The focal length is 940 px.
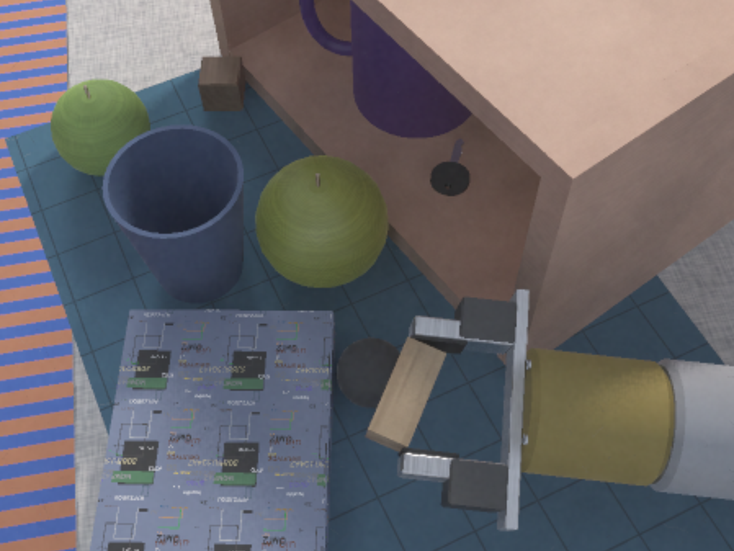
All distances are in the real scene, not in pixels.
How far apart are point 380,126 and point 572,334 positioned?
188mm

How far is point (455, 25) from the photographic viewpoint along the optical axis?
436 millimetres

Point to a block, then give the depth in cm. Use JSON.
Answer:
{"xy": [406, 394], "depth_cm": 42.9}

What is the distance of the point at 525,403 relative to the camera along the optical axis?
431 millimetres

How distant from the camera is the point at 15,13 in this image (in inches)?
75.71

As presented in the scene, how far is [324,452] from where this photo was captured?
0.501m

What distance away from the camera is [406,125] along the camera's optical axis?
24.24 inches

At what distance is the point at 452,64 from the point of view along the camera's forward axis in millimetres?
423

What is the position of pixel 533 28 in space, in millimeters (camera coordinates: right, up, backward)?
(77, 114, -434)

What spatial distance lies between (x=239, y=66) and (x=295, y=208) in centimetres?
16.5

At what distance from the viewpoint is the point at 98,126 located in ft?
1.925

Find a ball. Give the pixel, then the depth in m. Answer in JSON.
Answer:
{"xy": [367, 370], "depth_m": 0.514}

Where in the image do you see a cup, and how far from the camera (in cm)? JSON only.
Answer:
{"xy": [182, 198], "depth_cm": 58.0}

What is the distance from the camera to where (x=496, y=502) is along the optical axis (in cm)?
41.7

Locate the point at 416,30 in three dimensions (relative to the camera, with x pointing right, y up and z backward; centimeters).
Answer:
(2.3, 11.4, -43.5)

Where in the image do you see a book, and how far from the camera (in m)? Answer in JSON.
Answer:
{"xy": [216, 478], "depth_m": 0.494}
